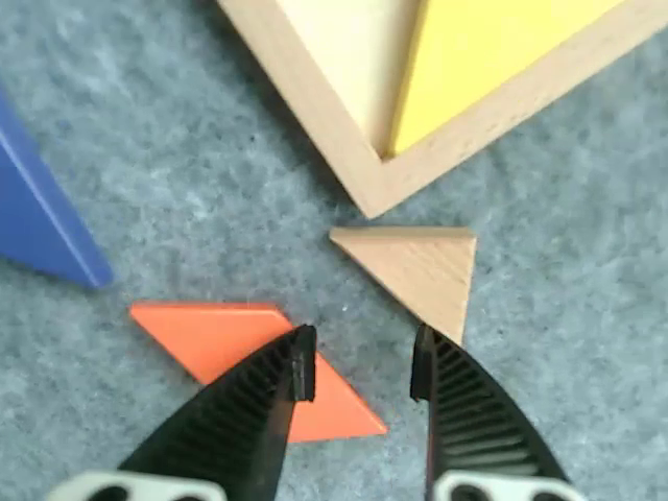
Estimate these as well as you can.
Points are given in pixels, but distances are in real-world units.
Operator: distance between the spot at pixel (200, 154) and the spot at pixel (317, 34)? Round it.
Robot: I get 4 cm.
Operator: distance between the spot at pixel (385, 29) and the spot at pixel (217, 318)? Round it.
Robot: I get 8 cm.
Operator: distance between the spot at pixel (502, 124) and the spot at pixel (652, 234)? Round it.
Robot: I get 5 cm.
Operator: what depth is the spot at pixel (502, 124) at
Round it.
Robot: Depth: 10 cm.
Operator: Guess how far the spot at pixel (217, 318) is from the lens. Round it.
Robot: 11 cm from the camera.
